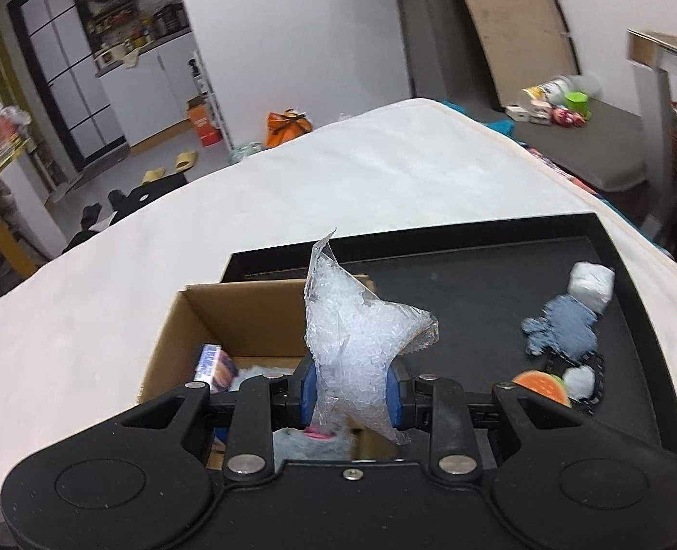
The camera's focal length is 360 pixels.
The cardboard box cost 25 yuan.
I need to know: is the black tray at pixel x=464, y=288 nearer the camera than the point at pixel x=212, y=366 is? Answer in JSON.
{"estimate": false}
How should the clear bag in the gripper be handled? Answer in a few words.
Grip gently to avoid tearing it.
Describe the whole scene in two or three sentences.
A black two-fingered gripper holds a clear, crinkled plastic bag with whitish contents above a table covered in a white cloth. An open cardboard box and a black tray with a few small items sit on the table. Behind it is a room with a cabinet, a dark-framed door and some things on the floor.
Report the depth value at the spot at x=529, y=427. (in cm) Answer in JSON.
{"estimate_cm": 6.3}
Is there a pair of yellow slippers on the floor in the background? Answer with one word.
Yes
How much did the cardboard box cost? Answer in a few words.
25 yuan
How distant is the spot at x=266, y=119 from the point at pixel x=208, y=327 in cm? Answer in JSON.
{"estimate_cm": 126.0}
